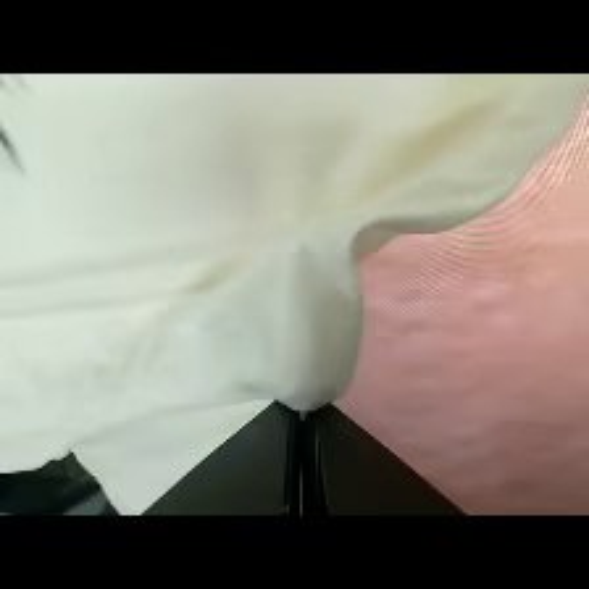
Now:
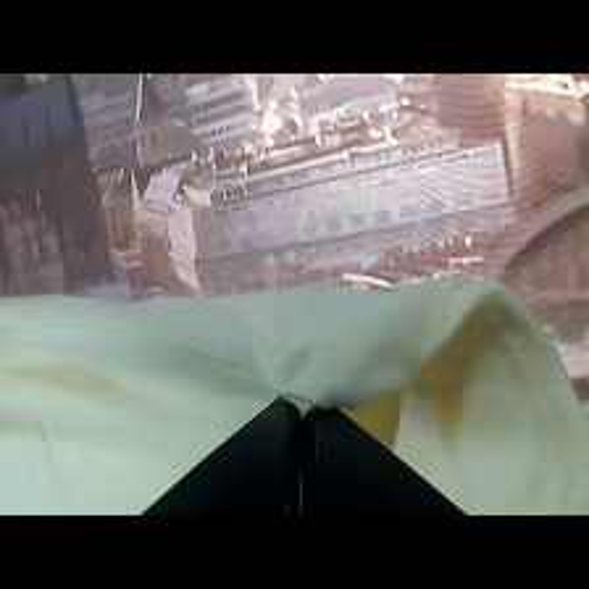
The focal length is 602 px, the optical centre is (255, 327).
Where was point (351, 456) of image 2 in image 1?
on the gripper
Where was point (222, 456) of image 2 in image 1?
on the gripper
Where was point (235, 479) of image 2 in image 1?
on the gripper
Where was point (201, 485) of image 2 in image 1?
on the gripper
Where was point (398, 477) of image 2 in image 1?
on the gripper
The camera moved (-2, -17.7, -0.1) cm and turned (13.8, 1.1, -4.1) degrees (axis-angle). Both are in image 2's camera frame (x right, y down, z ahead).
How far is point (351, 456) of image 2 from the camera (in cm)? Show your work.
Match in image 1: it moves with the camera, so can't triangulate
Depth by eye ≈ 12.9 cm
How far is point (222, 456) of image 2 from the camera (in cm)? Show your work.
Match in image 1: it moves with the camera, so can't triangulate
Depth by eye ≈ 12.7 cm
